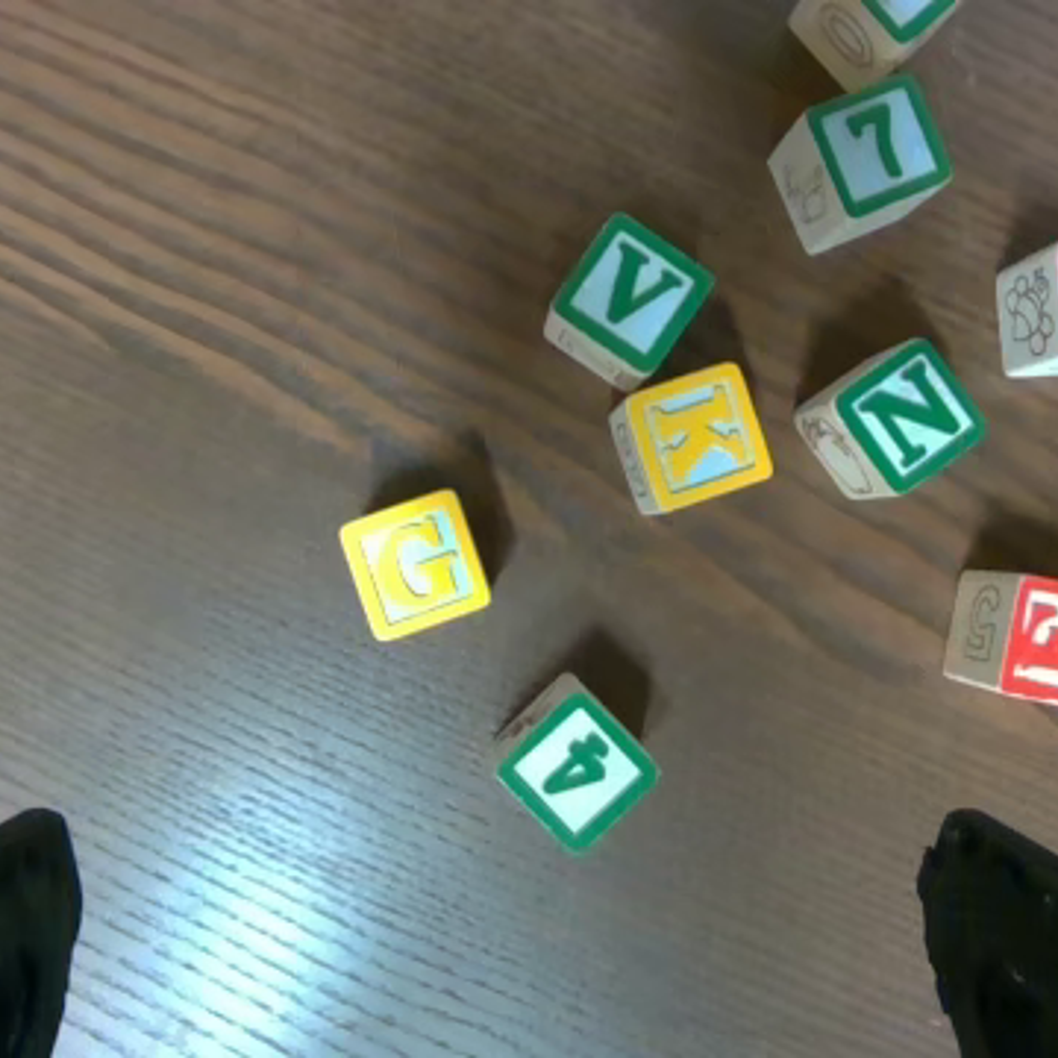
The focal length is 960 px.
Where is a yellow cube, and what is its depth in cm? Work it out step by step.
Pixel: (415, 568)
Opposite edges: (355, 586), (475, 545)
Apparent span = √((475 - 355)² + (586 - 545)²) = 127 px
Real span ≈ 3.1 cm
Distance from the camera = focal length · real span / apparent span = 960 · 3.1 / 127 = 23.4 cm
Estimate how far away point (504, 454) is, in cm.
26.3
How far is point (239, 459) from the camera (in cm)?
26.2
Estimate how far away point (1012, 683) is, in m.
0.234
